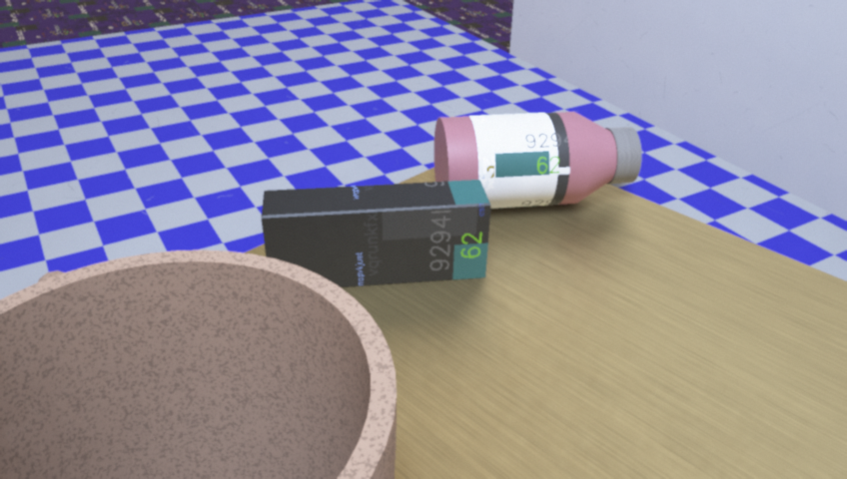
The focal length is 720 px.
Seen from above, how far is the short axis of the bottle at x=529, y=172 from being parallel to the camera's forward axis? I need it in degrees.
8°
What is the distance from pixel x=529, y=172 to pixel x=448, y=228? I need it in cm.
6.6 cm
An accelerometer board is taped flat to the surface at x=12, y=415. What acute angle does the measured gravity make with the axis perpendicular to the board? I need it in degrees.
87°
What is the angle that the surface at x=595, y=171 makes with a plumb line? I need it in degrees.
6°
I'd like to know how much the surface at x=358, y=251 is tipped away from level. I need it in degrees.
90°
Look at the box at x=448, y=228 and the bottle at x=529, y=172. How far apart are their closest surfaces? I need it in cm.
2.2 cm
